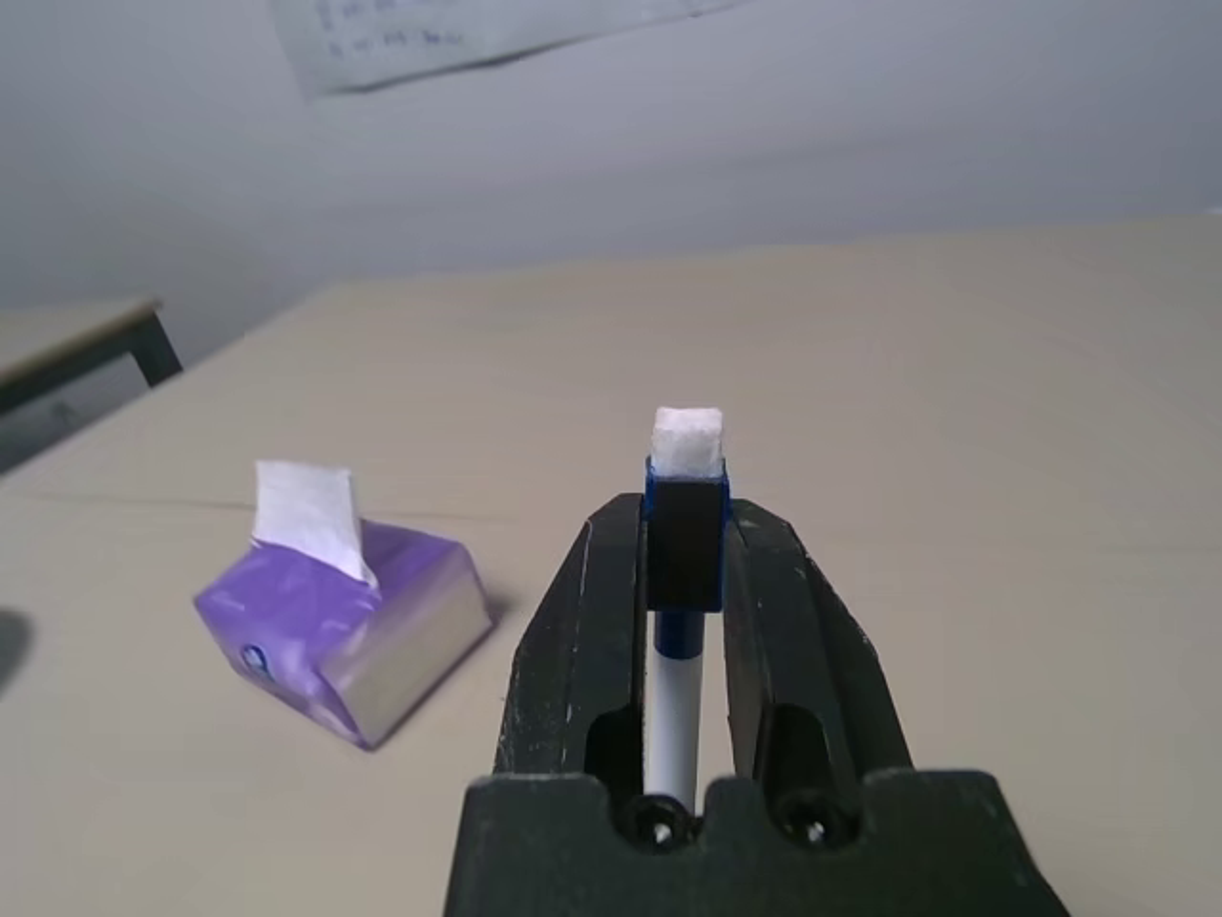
will need to grip the tissue box, how wide is it
In mm, please. Number only.
109

